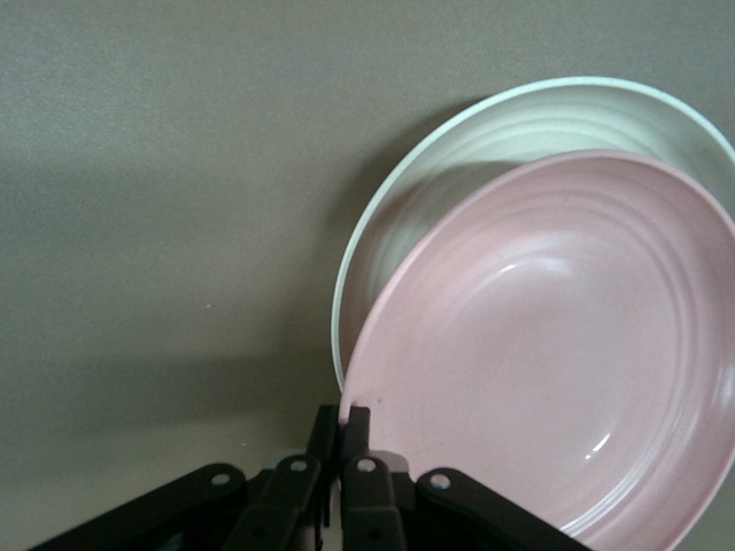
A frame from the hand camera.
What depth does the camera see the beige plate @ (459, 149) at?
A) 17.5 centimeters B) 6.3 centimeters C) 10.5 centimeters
A) 17.5 centimeters
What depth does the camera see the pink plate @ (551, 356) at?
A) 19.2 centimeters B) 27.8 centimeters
A) 19.2 centimeters
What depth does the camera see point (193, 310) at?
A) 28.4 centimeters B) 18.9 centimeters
B) 18.9 centimeters
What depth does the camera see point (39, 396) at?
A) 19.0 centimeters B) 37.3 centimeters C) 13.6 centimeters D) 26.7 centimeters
A) 19.0 centimeters
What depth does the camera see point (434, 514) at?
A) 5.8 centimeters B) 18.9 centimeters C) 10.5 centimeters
C) 10.5 centimeters
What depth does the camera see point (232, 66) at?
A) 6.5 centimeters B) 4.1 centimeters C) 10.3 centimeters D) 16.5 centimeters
D) 16.5 centimeters
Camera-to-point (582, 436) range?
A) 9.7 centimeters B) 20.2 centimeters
B) 20.2 centimeters
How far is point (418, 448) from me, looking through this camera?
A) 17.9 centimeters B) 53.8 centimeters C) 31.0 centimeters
A) 17.9 centimeters
